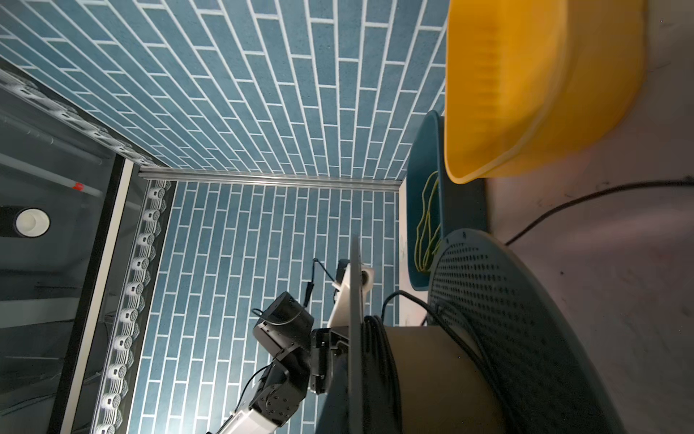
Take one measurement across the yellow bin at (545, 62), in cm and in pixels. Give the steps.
Actual span ≈ 17.5 cm
Edge pixels: (445, 91), (637, 91)
Span in pixels = 637 - 445 = 192 px
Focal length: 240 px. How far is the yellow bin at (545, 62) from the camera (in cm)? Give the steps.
Depth = focal length · actual span / span in pixels = 240 · 17.5 / 192 = 21.9 cm
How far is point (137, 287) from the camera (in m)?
0.83
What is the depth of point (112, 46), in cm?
41.8
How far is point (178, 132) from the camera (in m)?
0.66
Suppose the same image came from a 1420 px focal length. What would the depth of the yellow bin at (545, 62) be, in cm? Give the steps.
Depth = focal length · actual span / span in pixels = 1420 · 17.5 / 192 = 129.4 cm
